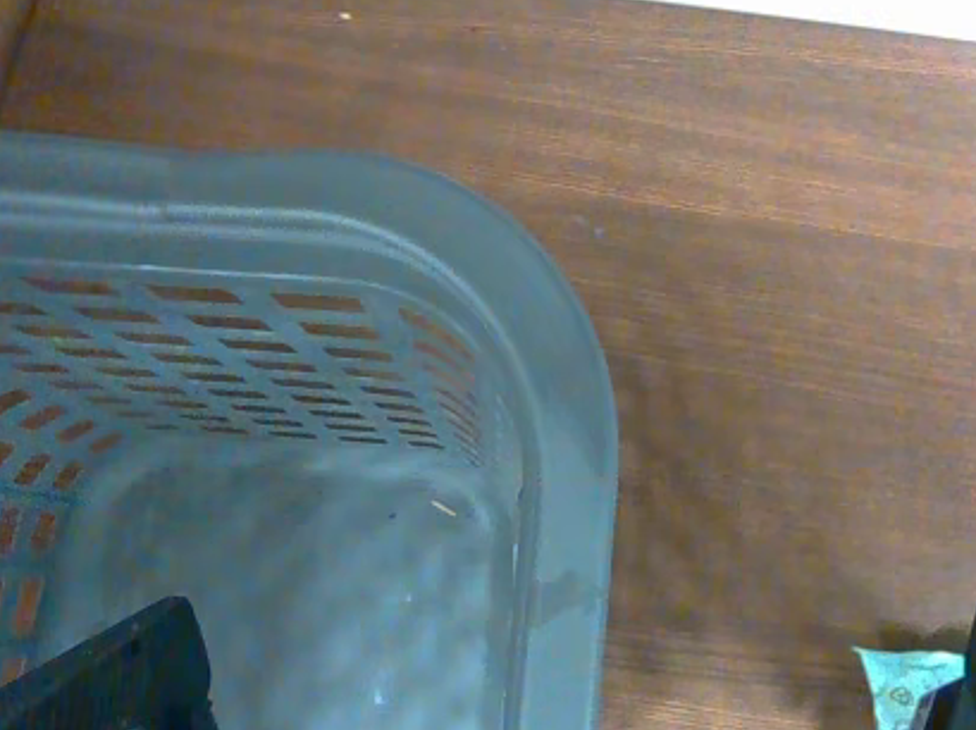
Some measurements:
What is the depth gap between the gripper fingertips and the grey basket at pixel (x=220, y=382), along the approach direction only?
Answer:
0.211 meters
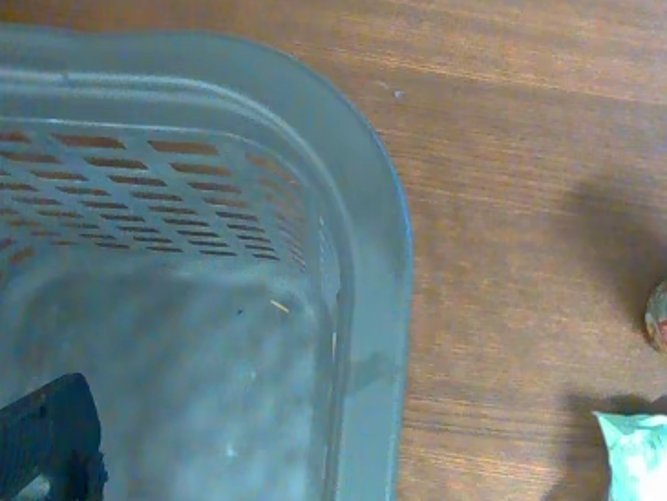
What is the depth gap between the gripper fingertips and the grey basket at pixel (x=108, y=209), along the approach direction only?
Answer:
0.210 meters
